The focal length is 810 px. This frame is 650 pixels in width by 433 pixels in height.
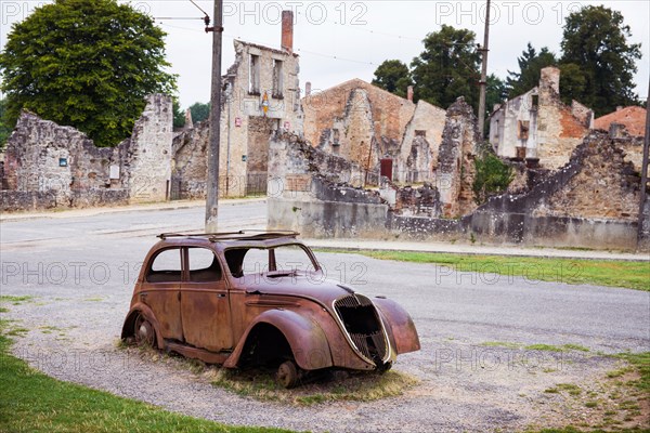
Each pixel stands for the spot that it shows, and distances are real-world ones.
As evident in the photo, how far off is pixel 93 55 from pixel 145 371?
1653 inches

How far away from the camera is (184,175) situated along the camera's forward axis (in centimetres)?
4362

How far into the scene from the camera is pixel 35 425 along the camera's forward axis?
7.03 meters

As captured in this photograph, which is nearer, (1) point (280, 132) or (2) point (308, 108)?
(1) point (280, 132)

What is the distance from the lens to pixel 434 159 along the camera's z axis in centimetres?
6712

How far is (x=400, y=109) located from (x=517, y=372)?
68839 millimetres

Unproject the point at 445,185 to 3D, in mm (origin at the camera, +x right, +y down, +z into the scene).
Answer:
(4483, -1146, 29953)

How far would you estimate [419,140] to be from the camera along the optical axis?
210 ft

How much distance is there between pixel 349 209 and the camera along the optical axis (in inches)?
979

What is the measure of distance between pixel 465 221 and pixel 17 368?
55.3ft

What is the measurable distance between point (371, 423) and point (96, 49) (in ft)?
147

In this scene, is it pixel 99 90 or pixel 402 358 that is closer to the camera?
pixel 402 358

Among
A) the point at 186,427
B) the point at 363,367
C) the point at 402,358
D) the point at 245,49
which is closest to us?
the point at 186,427

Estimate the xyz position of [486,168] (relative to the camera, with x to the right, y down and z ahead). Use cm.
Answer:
(627, -187, 3123)

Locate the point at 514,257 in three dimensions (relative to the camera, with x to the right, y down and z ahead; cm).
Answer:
(507, 109, 2166)

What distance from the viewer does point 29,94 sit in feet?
165

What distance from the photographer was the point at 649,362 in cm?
1043

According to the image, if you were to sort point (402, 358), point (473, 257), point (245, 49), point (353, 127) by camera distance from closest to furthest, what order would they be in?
point (402, 358) < point (473, 257) < point (245, 49) < point (353, 127)

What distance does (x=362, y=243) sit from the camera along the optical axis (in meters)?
24.2

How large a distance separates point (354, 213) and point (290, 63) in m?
27.1

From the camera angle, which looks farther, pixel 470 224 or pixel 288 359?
pixel 470 224

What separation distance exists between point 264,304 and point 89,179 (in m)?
31.6

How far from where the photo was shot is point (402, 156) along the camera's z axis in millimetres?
69625
